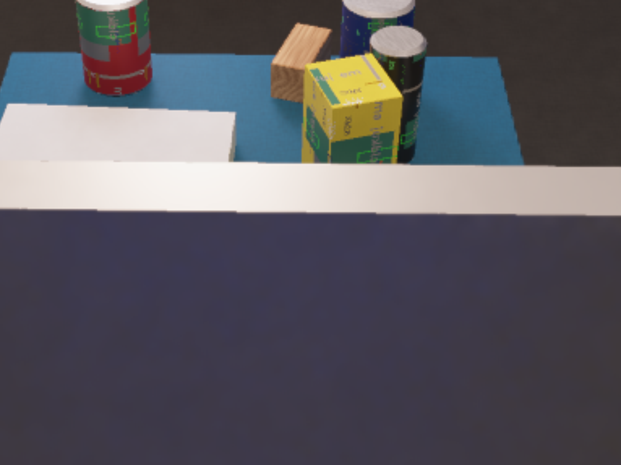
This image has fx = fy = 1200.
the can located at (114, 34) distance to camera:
124 cm
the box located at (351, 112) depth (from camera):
106 cm
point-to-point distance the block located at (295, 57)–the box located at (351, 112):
25 cm
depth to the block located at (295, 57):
128 cm
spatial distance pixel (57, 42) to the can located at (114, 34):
172 cm
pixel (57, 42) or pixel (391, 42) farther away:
pixel (57, 42)
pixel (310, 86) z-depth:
110 cm
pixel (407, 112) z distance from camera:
116 cm
